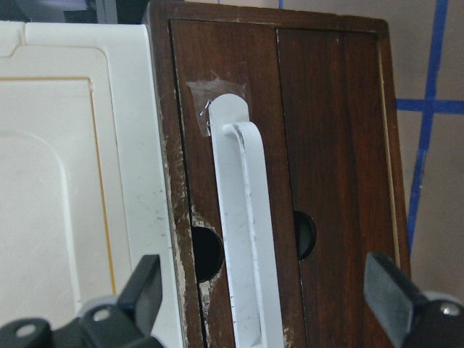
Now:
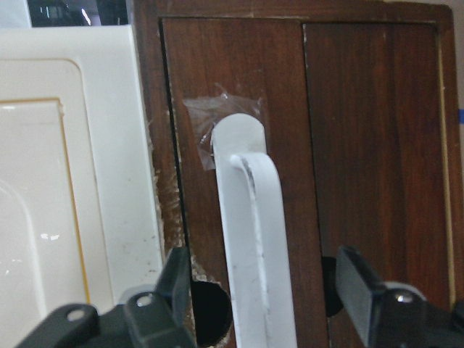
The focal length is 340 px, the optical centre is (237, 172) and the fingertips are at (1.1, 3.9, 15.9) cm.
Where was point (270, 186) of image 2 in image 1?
[256, 144]
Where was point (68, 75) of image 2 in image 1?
[97, 60]
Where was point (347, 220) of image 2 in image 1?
[312, 182]
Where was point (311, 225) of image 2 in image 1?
[285, 184]
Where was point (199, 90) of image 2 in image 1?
[198, 75]
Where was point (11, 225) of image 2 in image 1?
[48, 177]
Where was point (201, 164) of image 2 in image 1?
[200, 132]
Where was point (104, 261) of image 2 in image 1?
[122, 208]
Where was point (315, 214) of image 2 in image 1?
[288, 176]
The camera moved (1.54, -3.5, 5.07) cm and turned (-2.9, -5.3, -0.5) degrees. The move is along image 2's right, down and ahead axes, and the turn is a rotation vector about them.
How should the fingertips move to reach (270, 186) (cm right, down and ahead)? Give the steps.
Match in image 1: (256, 144)
Lens distortion: small
Corrected for the turn = (256, 144) rotated by (2.9, 5.3, 0.5) degrees = (288, 127)
Parallax in y = 127 − 186 = -59 px
Pixels from centre = 127 − 172 = -45 px
Depth = (focal length × move down − pixels from centre × move ahead) ÷ parallax = (340 × (-3.5) − (-45) × 5.07) ÷ (-59) = (-1190 − (-228.15)) ÷ (-59) = -961.85 ÷ (-59) = 16.3 cm
Right of the camera = (x − centre x) × depth ÷ focal length = (270 − 237) × 16.3 ÷ 340 = 1.6 cm
Down from the camera = (y − centre y) × depth ÷ focal length = (186 − 172) × 16.3 ÷ 340 = 0.7 cm
Offset = (right, down, depth) − fingertips = (1.6, 0.7, 16.3) − (1.1, 3.9, 15.9) = (0.5, -3.2, 0.4) cm
Would the fingertips close on that exact spot? no
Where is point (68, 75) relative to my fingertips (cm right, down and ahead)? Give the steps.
Match in image 1: (97, 60)
Lens distortion: small
Corrected for the turn = (97, 60) rotated by (2.9, 5.3, 0.5) degrees = (131, 44)
Parallax in x = 131 − 68 = 63 px
Pixels from centre = 131 − 237 = -106 px
Depth = (focal length × move right − pixels from centre × move ahead) ÷ parallax = (340 × 1.54 − (-106) × 5.07) ÷ 63 = (523.6 − (-537.42)) ÷ 63 = 1061.02 ÷ 63 = 16.8 cm
Right of the camera = (x − centre x) × depth ÷ focal length = (68 − 237) × 16.8 ÷ 340 = -8.4 cm
Down from the camera = (y − centre y) × depth ÷ focal length = (75 − 172) × 16.8 ÷ 340 = -4.8 cm
Offset = (right, down, depth) − fingertips = (-8.4, -4.8, 16.8) − (1.1, 3.9, 15.9) = (-9.5, -8.7, 0.9) cm
Would the fingertips close on that exact spot? no
